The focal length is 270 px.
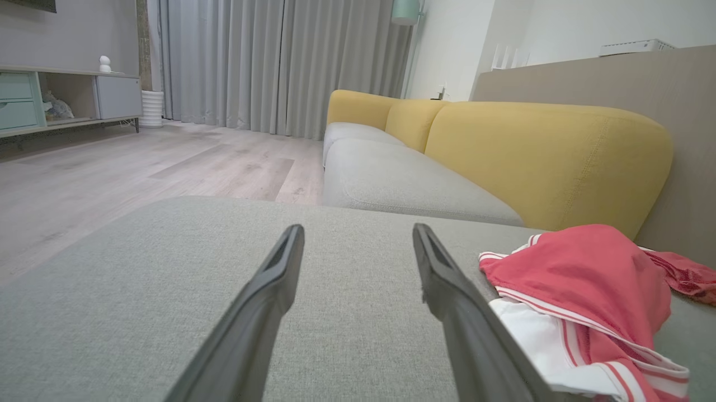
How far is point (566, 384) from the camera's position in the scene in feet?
0.62

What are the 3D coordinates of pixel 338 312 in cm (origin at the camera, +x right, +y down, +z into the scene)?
(-2.0, 9.6, 26.4)

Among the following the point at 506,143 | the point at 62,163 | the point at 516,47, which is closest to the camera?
the point at 506,143

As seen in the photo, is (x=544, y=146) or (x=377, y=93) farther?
(x=377, y=93)

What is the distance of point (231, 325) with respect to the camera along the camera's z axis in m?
0.06

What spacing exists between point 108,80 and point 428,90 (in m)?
2.72

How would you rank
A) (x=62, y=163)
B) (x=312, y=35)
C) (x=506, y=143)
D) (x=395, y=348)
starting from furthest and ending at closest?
(x=312, y=35)
(x=62, y=163)
(x=506, y=143)
(x=395, y=348)

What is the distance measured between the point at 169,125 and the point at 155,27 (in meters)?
1.13

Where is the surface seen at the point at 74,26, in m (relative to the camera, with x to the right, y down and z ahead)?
(-2.233, -1.473, 1.977)

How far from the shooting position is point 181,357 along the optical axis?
0.666 feet

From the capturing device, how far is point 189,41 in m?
3.16

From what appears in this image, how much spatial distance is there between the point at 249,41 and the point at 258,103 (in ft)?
2.35

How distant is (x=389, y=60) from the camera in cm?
351.7

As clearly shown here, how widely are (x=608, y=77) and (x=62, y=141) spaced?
323.8 cm

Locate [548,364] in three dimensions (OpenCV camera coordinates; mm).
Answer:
(166, 133, 231)

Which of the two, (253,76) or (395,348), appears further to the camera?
(253,76)

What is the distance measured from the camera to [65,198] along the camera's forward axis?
1160 mm

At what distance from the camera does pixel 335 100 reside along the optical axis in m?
2.85

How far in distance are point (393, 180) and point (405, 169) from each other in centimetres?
20.0

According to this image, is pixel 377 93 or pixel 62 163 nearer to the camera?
pixel 62 163

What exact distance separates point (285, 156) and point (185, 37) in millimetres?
2177

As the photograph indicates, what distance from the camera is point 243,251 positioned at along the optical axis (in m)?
0.33

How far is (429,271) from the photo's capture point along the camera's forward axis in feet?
0.28
